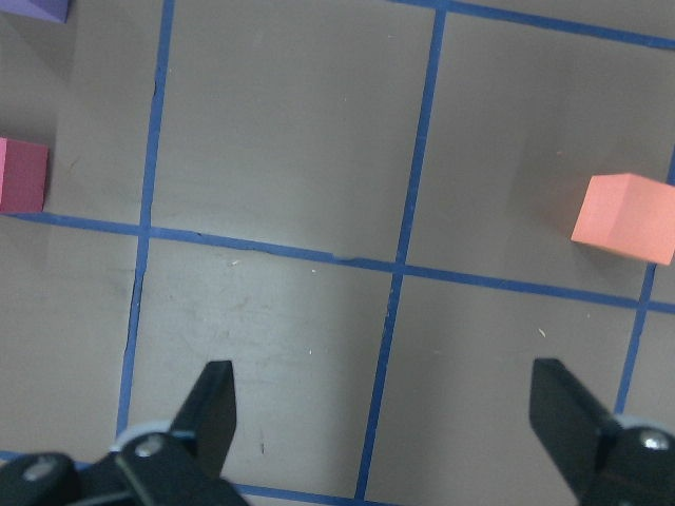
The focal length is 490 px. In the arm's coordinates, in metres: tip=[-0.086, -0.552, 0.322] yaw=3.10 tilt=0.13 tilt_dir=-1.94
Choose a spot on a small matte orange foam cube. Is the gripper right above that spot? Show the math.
Small matte orange foam cube: pixel (627, 215)
Spot straight below the gripper: (353, 264)
Error right in the picture ≈ 0.226 m
Error up in the picture ≈ 0.044 m
Picture right, in the arm's axes = (cos(yaw), sin(yaw)) = (cos(3.10), sin(3.10)) = (-0.999, 0.042)
Picture up, in the arm's axes = (-sin(yaw), cos(yaw)) = (-0.042, -0.999)
Move = error right × picture right + error up × picture up = 0.226 × (-0.999, 0.042) + 0.044 × (-0.042, -0.999) = (-0.228, -0.034) m
Goal = tip + move = (-0.086, -0.552) + (-0.228, -0.034) = (-0.314, -0.586) m
Distance to move = √((-0.228)² + (-0.034)²) = 0.231 m
Lined up (within 0.02 m)? 0.231 ≥ 0.02, so no
